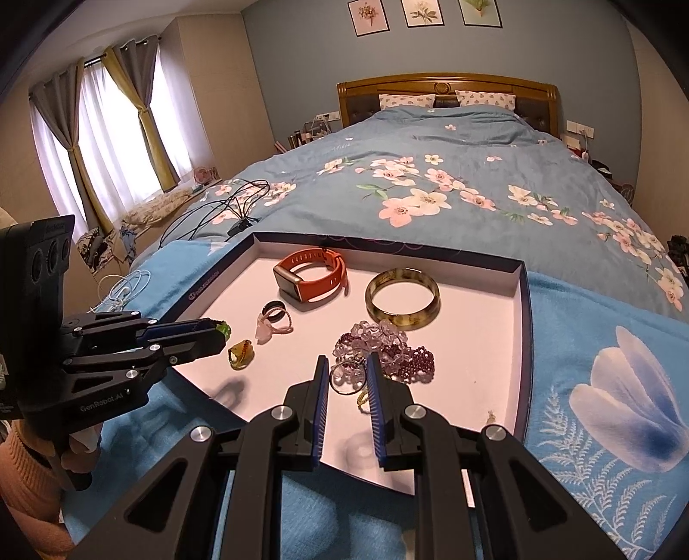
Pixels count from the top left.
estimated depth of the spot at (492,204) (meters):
0.491
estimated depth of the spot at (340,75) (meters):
1.717
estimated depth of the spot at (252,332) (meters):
0.224
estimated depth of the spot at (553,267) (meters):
0.311
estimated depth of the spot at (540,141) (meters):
0.983
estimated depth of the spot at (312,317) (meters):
0.223
